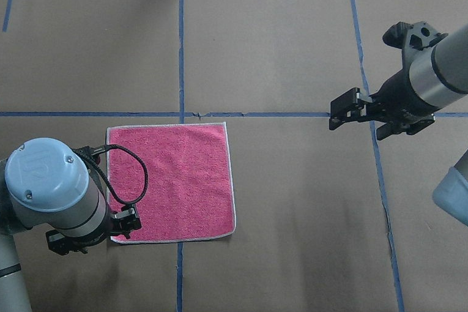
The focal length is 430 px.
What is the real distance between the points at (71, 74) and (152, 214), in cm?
36.4
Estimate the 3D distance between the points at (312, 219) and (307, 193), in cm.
5.3
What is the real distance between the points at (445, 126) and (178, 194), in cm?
57.5
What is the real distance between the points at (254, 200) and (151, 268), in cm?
23.5
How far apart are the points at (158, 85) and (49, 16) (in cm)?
30.8
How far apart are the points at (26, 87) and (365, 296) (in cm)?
79.1
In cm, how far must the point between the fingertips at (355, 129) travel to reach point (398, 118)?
12.8
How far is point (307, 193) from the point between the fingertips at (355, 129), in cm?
16.5
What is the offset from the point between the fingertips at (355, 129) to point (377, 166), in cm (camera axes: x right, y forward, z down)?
9.3, 12.3, 6.3
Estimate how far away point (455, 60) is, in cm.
55.9
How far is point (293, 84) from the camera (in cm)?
92.9
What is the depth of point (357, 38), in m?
0.97
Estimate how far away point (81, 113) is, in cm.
89.4
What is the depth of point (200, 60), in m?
0.94
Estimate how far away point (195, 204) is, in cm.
82.6
